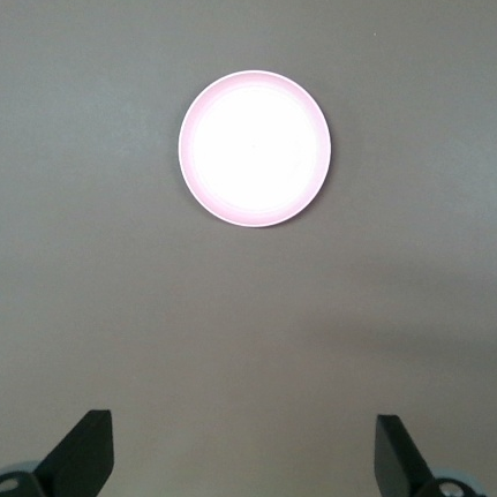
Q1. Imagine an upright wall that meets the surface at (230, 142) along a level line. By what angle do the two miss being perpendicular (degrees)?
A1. 1

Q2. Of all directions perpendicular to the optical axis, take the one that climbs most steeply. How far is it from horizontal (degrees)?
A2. 9

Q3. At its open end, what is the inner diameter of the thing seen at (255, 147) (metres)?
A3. 0.185

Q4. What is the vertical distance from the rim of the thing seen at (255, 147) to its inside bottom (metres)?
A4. 0.016

